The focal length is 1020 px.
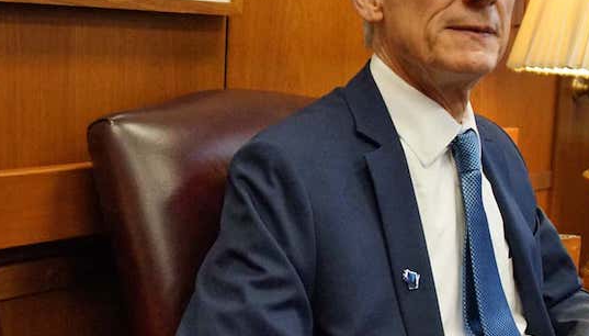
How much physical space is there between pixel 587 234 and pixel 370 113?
99.2 inches

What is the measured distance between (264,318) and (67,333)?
53 cm

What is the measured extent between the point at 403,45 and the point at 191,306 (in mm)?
558

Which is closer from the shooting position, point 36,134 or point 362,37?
point 36,134

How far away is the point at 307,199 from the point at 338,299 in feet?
0.48

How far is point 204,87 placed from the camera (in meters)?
1.93

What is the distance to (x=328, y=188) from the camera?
144cm

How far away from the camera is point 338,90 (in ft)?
5.32

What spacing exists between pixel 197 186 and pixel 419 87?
15.7 inches

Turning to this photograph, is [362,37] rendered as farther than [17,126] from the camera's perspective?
Yes

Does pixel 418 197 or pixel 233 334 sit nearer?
pixel 233 334

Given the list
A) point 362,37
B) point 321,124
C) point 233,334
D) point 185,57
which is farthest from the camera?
point 362,37

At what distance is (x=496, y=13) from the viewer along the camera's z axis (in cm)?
162

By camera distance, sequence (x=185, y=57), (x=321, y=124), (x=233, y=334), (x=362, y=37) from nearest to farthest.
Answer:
(x=233, y=334) < (x=321, y=124) < (x=185, y=57) < (x=362, y=37)

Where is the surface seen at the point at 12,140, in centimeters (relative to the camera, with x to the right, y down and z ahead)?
(-44, -4, 157)

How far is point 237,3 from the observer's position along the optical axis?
6.24ft

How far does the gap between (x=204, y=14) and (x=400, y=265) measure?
2.21ft

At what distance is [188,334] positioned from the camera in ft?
4.36

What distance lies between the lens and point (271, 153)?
1.42 meters

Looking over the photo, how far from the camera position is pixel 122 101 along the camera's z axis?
175 centimetres

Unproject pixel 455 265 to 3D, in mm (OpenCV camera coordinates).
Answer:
(245, 148, 1557)

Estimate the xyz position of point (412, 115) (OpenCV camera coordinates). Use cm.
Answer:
(18, -8, 159)

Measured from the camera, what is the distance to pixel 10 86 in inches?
61.4
